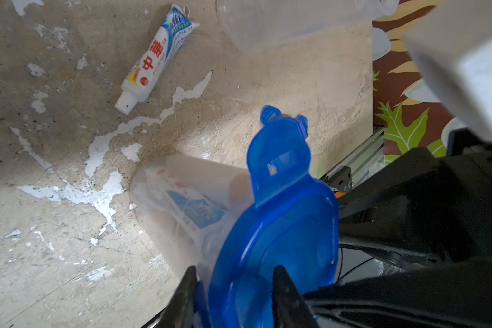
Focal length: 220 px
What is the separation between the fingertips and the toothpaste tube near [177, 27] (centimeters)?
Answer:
about 18.2 centimeters
